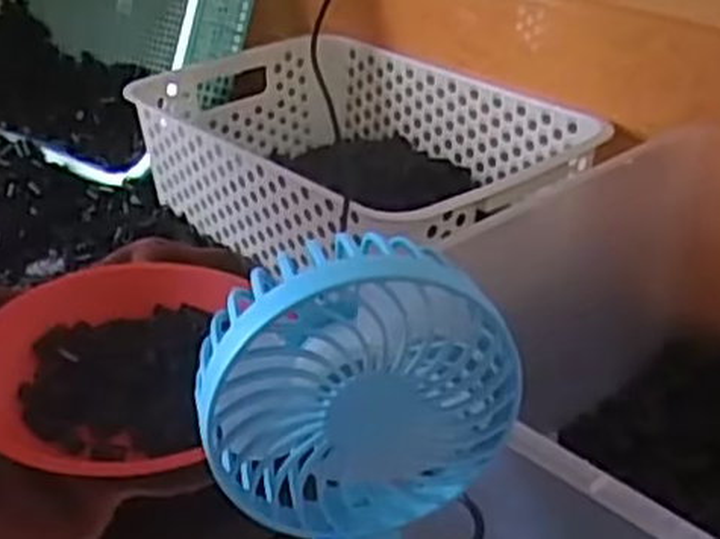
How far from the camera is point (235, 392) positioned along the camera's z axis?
0.306m

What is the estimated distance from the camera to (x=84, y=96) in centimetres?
93.1

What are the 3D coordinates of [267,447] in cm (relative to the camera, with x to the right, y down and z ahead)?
(-2.9, 5.5, 31.4)

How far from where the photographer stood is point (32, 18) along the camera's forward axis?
1.035 metres

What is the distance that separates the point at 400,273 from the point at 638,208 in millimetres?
335

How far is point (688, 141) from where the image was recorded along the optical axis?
1.900 ft

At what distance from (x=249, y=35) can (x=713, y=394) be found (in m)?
0.518

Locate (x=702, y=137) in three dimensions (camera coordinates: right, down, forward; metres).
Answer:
(0.193, -0.075, 0.575)

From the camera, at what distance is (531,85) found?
0.702 m

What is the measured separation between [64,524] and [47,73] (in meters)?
0.595

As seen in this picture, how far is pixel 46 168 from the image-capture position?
2.796 ft

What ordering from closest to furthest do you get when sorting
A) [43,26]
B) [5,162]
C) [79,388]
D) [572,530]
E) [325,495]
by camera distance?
[325,495], [572,530], [79,388], [5,162], [43,26]

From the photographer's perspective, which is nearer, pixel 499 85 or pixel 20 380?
pixel 20 380

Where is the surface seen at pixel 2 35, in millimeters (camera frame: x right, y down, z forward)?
(-367, -240, 1027)

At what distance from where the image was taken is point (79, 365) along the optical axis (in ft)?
1.944

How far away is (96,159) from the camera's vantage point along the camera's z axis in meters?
0.836

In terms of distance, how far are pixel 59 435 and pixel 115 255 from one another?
6.94 inches

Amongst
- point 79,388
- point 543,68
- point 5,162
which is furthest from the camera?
point 5,162

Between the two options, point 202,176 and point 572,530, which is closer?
point 572,530

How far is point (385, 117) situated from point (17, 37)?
439mm

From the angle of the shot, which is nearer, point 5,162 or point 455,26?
point 455,26

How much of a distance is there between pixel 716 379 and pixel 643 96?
0.629 feet

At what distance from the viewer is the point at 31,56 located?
100.3 centimetres
